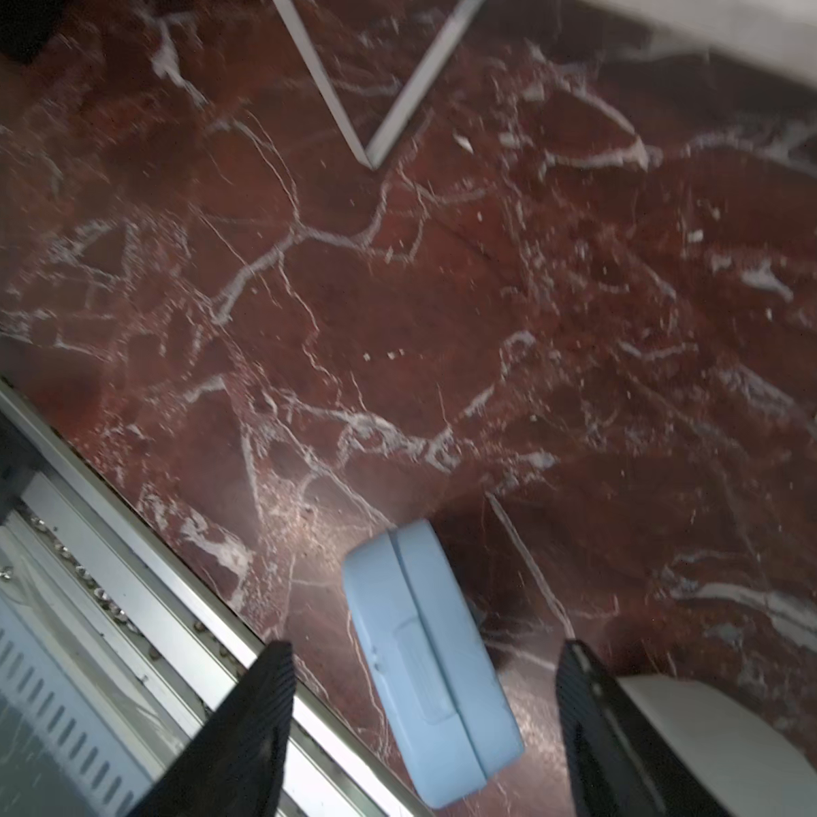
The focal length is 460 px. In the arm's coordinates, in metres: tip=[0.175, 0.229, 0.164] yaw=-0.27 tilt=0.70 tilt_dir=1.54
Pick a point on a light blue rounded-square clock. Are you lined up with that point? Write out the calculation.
Light blue rounded-square clock: at (431, 666)
Spot straight below the gripper: (464, 601)
Offset right in the image ≈ -0.010 m
Offset up in the image ≈ -0.018 m
Image right, in the arm's axes = (cos(yaw), sin(yaw)) = (cos(-0.27), sin(-0.27)) = (0.964, -0.267)
Image up, in the arm's axes = (-sin(yaw), cos(yaw)) = (0.267, 0.964)
Move = offset right * image right + offset up * image up = -0.010 * (0.964, -0.267) + (-0.018) * (0.267, 0.964) = (-0.014, -0.015) m
Goal = tip + move = (0.175, 0.229) + (-0.014, -0.015) = (0.161, 0.214) m
Length of the move = sqrt((-0.014)^2 + (-0.015)^2) = 0.021 m
Lined up (within 0.02 m)? 0.021 >= 0.02, so no
